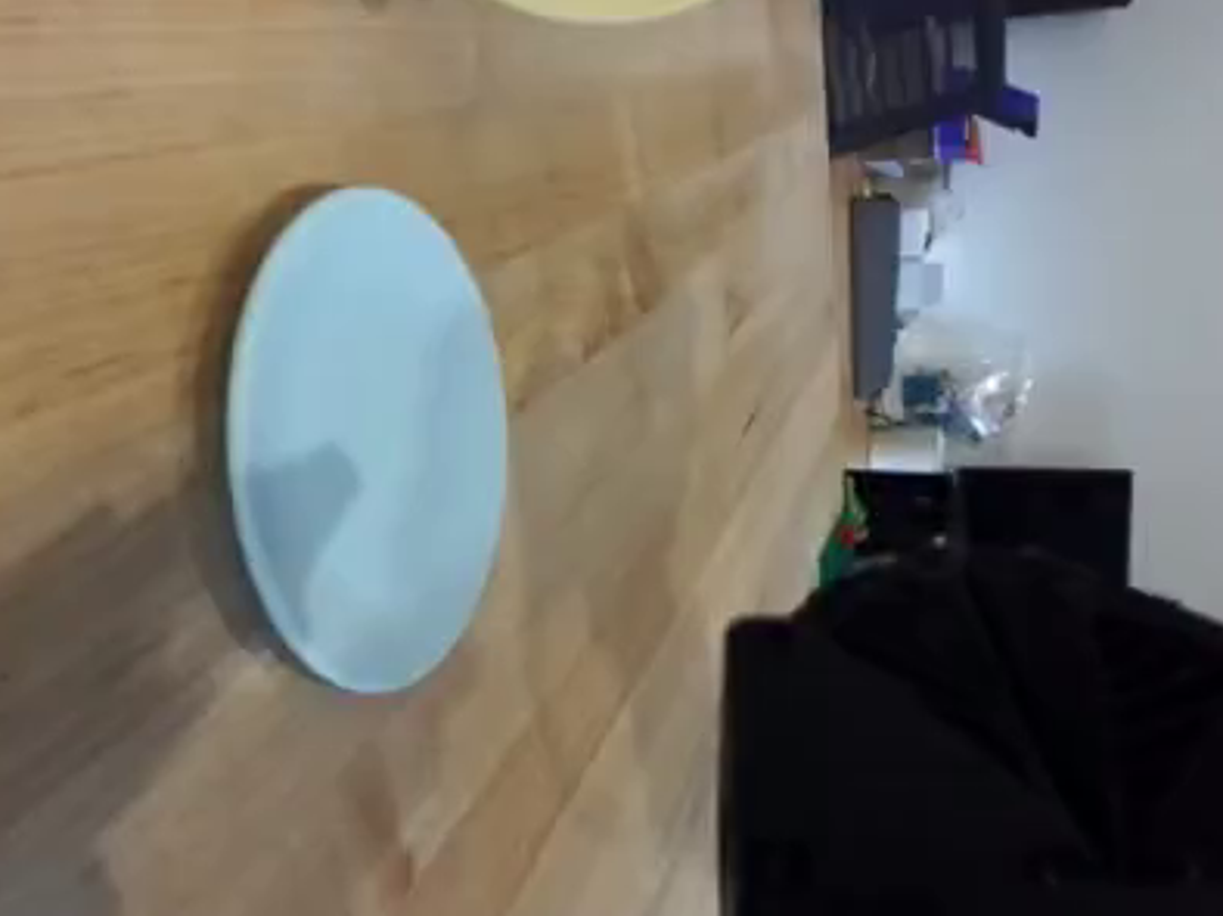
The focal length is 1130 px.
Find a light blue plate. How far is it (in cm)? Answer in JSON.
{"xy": [364, 364], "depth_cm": 25.7}
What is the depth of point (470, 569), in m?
0.299
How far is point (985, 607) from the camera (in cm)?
17.3
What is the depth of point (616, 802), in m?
0.433
